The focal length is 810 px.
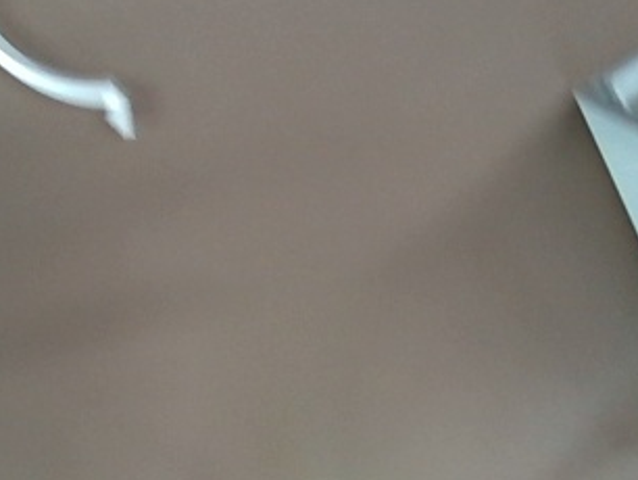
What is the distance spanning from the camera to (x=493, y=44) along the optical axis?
0.522 meters

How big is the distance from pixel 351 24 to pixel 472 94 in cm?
9.1

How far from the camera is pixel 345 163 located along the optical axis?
53.3 centimetres

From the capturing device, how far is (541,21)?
0.522 meters

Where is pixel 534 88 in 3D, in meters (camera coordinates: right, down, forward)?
(0.136, -0.094, 0.538)

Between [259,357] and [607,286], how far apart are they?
0.262m

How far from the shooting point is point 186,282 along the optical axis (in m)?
0.543

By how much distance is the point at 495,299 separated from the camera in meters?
0.594

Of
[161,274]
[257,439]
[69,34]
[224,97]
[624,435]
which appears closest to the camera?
[69,34]

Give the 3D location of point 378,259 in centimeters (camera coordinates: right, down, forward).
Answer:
(4.0, 1.5, 56.4)

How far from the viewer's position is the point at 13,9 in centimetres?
46.0

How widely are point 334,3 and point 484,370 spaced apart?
29.2 centimetres

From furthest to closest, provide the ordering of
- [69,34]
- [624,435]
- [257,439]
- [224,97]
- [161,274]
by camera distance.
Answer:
[624,435] > [257,439] > [161,274] > [224,97] > [69,34]

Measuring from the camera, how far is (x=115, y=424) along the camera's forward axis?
57.5 cm

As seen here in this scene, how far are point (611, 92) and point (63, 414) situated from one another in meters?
0.426

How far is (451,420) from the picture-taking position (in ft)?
2.067

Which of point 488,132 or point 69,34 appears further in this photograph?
point 488,132

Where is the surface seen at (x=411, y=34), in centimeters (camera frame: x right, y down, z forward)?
(5.5, -12.2, 50.9)

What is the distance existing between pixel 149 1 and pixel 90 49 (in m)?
0.044

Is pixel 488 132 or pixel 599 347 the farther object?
pixel 599 347

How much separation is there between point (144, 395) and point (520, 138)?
0.312 metres

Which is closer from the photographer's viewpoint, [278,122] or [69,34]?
[69,34]

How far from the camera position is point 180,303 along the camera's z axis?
548 millimetres
